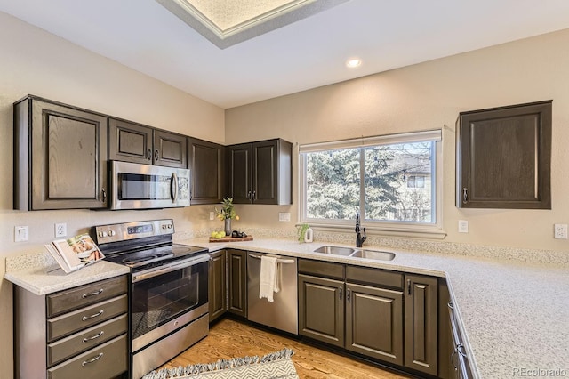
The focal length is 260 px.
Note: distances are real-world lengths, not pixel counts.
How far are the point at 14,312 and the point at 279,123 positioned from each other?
118 inches

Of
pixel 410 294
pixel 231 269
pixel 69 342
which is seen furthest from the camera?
pixel 231 269

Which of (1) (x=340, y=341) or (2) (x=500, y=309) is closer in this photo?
(2) (x=500, y=309)

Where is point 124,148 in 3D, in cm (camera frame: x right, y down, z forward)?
(-140, -36, 230)

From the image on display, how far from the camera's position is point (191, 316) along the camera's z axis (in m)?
2.50

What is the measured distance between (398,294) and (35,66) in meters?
3.34

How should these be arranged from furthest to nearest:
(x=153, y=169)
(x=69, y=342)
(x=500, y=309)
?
(x=153, y=169) > (x=69, y=342) > (x=500, y=309)

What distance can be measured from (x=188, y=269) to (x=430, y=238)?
233cm

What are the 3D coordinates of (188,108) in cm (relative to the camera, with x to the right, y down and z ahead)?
(-122, -103, 333)

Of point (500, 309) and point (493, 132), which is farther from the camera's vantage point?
point (493, 132)

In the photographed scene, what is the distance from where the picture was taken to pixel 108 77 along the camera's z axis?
2.48 m

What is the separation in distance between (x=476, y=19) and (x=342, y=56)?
1.01 m

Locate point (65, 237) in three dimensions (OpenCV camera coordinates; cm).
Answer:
(-179, 40, 214)

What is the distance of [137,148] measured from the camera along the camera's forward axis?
240 cm

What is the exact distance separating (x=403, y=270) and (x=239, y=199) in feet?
6.69

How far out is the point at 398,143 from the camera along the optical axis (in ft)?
8.95

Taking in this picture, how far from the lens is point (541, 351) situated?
0.92 meters

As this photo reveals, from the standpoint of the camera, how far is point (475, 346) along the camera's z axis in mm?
953

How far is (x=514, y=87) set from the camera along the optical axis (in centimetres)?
222

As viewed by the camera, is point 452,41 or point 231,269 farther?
point 231,269

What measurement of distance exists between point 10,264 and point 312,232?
260cm

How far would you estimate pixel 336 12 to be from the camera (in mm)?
1854

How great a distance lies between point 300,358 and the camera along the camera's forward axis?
2354mm
